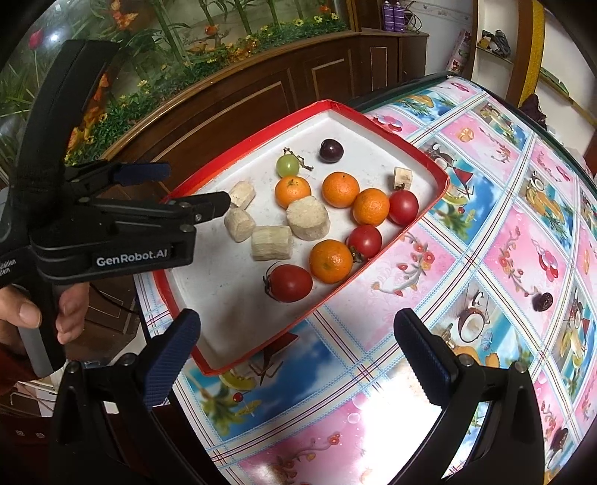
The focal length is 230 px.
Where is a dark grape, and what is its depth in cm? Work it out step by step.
Pixel: (330, 150)
Opposite edges: (319, 148), (343, 154)
Size in pixels = √((343 − 319)² + (154 − 148)²) = 25 px
True size ≈ 2.6 cm
Depth = focal length × true size / size in pixels = 230 × 2.6 / 25 = 23.9 cm
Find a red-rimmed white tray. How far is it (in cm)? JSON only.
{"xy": [421, 157], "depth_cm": 20.8}
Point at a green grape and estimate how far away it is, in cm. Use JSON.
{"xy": [287, 165], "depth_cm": 23.0}
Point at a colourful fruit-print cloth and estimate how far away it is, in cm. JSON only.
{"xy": [485, 238], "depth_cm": 17.8}
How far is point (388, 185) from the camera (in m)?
0.225
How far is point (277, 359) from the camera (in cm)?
17.0
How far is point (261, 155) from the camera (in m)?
0.274
